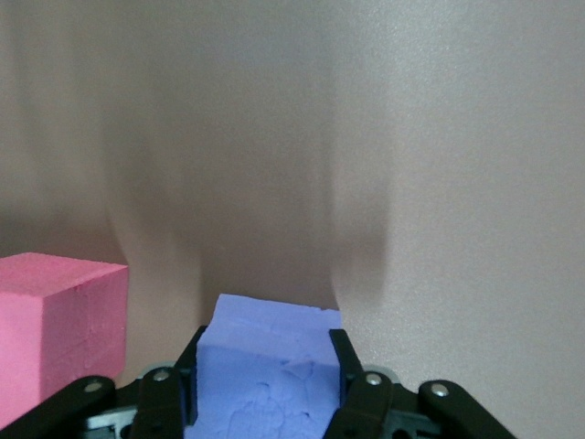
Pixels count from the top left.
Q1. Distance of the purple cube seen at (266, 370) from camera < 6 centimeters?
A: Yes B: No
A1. B: No

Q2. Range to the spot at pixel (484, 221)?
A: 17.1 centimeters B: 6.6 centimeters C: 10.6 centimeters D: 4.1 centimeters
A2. A: 17.1 centimeters

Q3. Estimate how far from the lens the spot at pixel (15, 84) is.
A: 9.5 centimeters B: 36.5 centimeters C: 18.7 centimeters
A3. C: 18.7 centimeters

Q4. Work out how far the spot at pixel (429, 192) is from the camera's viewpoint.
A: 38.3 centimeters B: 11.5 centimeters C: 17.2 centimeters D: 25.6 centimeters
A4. C: 17.2 centimeters

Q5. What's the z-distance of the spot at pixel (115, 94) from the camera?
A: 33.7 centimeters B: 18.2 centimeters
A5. B: 18.2 centimeters

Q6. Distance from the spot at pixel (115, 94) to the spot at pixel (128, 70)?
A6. 1.4 centimeters

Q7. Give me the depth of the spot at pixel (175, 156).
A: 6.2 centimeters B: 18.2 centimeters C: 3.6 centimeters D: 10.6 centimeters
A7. B: 18.2 centimeters

